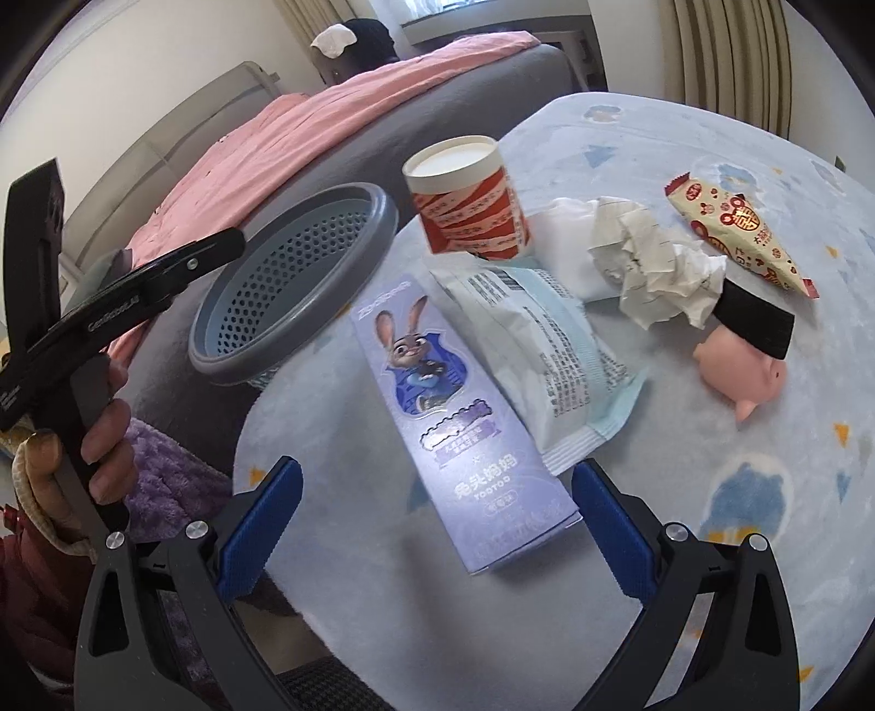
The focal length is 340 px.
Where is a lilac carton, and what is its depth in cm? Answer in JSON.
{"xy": [493, 492], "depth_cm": 11.4}
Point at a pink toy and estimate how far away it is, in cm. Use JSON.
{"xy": [727, 363], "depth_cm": 10.5}
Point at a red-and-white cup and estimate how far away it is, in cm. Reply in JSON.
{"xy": [466, 200], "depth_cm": 15.3}
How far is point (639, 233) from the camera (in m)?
0.113
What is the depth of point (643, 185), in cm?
20.8
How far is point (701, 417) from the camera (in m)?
0.119
